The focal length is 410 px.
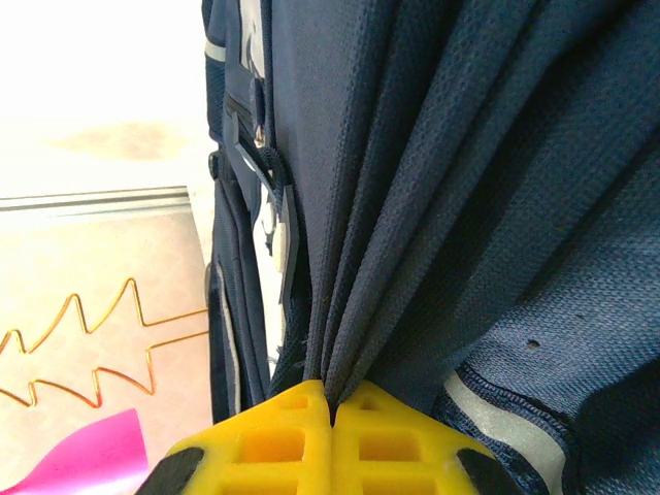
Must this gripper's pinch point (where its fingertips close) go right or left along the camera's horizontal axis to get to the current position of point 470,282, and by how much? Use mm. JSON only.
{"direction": "right", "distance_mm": 26}

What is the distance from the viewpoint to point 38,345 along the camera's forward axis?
0.58 m

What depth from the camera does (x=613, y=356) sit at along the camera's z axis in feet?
0.23

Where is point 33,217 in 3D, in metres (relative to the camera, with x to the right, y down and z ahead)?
(-0.464, -0.053, 0.629)

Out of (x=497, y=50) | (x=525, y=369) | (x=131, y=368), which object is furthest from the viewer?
(x=131, y=368)

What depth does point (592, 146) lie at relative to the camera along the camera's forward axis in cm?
5.9

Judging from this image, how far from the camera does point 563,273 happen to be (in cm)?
7.0

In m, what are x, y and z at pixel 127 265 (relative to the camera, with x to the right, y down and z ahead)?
(-0.344, 0.025, 0.686)

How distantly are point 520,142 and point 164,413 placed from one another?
691mm

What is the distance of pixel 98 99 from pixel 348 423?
0.53 metres

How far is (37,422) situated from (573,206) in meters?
0.71

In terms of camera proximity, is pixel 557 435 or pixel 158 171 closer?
pixel 557 435

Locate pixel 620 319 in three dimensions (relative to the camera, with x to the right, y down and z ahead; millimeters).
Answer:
(48, 11, 67)

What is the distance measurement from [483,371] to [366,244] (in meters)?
0.04

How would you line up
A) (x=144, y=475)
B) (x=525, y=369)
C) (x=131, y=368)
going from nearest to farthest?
(x=525, y=369)
(x=144, y=475)
(x=131, y=368)

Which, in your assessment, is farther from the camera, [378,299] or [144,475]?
[144,475]

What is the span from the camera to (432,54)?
0.06 meters

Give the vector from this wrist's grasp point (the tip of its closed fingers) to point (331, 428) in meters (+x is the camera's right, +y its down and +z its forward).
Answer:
(0.000, -0.005, -0.022)

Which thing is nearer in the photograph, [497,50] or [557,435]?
[497,50]

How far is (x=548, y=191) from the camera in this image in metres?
0.06

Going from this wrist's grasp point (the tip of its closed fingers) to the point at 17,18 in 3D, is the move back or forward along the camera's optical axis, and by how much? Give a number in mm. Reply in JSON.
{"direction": "forward", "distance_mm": 256}

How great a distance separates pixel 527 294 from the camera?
75 millimetres

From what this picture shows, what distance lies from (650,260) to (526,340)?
0.082ft

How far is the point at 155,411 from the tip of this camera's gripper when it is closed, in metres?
0.64

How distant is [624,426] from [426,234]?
0.163ft

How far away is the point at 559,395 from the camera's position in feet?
0.26

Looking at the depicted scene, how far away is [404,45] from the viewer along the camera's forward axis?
0.06 metres
